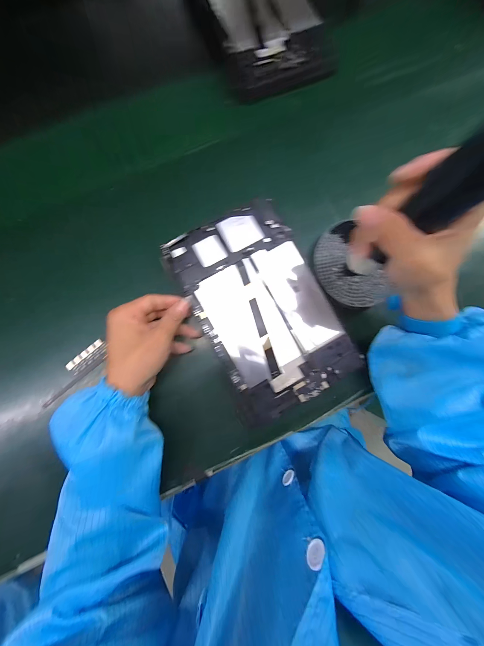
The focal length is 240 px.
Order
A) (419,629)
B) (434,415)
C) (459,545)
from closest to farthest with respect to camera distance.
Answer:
(419,629)
(459,545)
(434,415)

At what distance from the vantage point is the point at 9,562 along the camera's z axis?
269mm

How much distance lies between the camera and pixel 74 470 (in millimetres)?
201

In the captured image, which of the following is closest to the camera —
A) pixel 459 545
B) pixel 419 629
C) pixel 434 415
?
pixel 419 629

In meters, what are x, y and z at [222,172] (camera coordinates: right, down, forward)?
(-0.038, -0.294, 0.467)

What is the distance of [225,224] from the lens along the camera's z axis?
0.964 feet

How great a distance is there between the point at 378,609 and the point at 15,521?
1.231 ft

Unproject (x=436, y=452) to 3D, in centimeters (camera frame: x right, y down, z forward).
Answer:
(21.1, 14.1, 25.9)

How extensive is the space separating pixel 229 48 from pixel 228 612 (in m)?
0.628

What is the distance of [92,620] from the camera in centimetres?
19.8

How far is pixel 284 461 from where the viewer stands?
34.1 centimetres

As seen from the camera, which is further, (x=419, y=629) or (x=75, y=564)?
(x=75, y=564)

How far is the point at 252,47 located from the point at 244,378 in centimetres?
44.2

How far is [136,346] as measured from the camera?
0.232 meters

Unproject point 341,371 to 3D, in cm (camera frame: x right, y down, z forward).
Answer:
(11.8, 5.8, 28.4)

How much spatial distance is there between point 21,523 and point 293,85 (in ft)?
2.201

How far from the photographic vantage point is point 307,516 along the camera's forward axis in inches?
9.09

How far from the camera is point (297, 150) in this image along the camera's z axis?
16.77 inches

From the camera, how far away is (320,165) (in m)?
0.420

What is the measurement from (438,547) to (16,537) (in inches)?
17.14

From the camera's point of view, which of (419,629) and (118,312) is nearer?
(419,629)

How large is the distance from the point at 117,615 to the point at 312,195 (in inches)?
23.65
